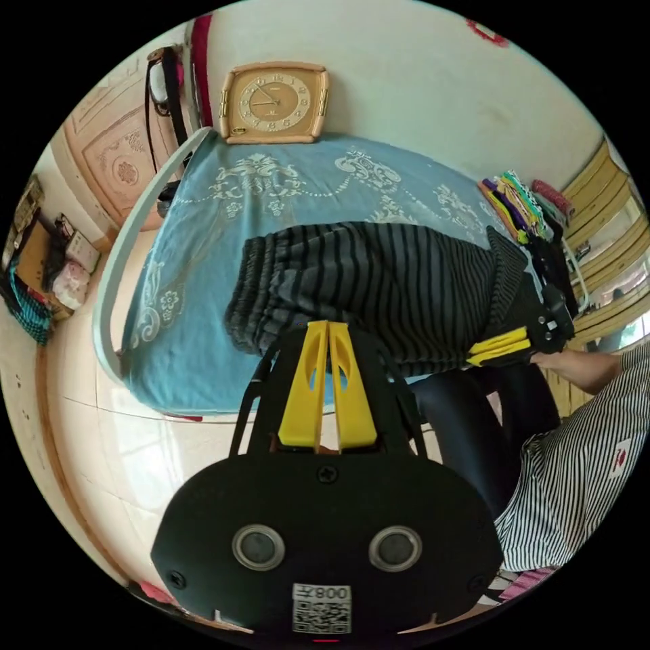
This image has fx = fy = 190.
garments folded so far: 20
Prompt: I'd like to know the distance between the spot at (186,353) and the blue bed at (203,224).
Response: 0.370 metres

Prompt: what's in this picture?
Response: A wrist-style view of a black gripper with yellow fingers in front of a dark striped garment on a blue bed, with a person in a striped shirt at the right.

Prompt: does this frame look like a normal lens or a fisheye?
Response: Fisheye, circular with black corners

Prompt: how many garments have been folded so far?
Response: 20 garments have been folded so far.

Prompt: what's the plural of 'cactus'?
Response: Cacti or cactuses

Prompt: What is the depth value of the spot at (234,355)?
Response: 0.357 metres

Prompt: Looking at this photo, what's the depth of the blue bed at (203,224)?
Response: 0.430 metres

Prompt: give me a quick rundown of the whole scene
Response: It's an indoor room with a bed covered in a blue patterned cloth, and a dark striped garment is laid out on it. A clock leans against the wall at the back and a pile of colorful fabric sits on the right side. A person in a striped top is at the right, with one yellow-fingered gripper near their hand and another in the foreground.

